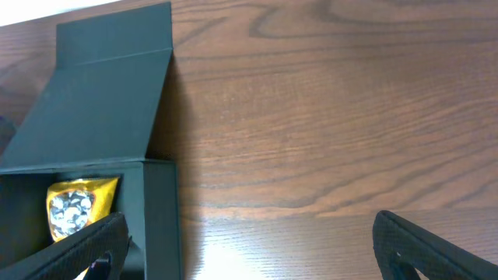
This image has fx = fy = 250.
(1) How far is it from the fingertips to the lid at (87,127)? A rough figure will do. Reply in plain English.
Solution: About 30 cm.
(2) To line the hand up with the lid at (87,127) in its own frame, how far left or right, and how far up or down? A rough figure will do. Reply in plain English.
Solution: The alignment correction needed for the lid at (87,127) in the gripper's own frame is 20 cm to the left and 5 cm down.
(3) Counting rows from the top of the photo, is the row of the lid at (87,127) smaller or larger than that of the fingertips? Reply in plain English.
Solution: The row number is smaller for the lid at (87,127).
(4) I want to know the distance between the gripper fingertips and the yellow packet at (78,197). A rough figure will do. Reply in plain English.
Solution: Around 33 cm, I'd say.
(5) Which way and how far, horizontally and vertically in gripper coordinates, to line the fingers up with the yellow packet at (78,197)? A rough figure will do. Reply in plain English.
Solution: Shift 22 cm to the left and 14 cm down.
